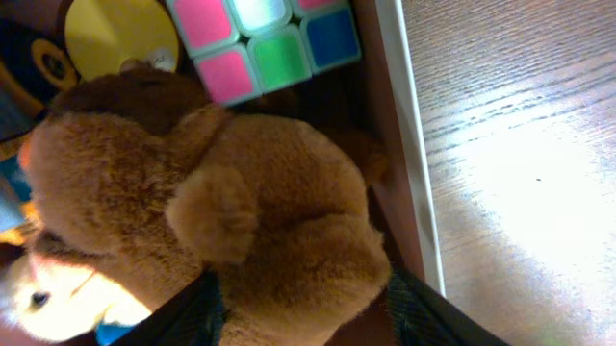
In the left-right direction, the multicoloured puzzle cube at pixel [262, 43] is displaced from the claw by 1.5 centimetres left.
The up/down offset of the multicoloured puzzle cube at pixel [262, 43] from the tool axis, in the gripper's own frame, is 6.5 centimetres up.
Only counting the approach direction, the multicoloured puzzle cube at pixel [262, 43] is forward of the fingertip plane by 4.2 centimetres.
